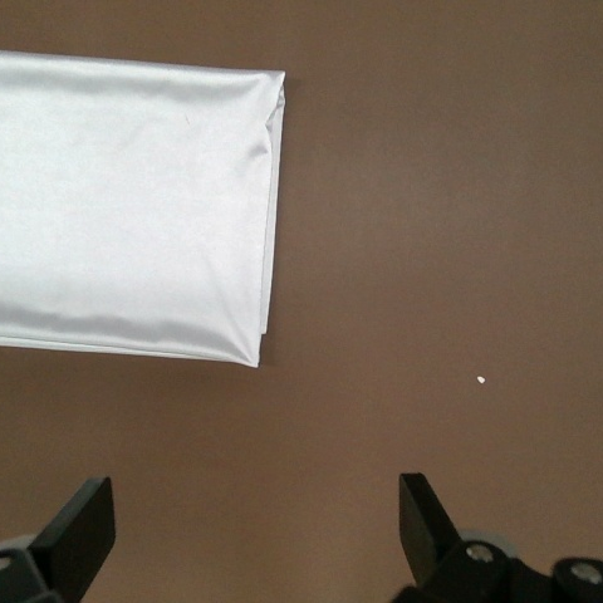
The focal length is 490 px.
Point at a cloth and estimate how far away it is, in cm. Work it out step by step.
Location: (81, 204)
Edge pixels: (63, 348), (86, 59)
Apparent size = sqrt((86 - 63)^2 + (348 - 59)^2) = 290 px
Actual size ≈ 35.0 cm
Depth = focal length * actual size / apparent size = 490 * 35.0 / 290 = 59.1 cm
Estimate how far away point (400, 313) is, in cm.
60.8
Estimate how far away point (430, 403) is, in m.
0.62
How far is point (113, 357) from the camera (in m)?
0.62
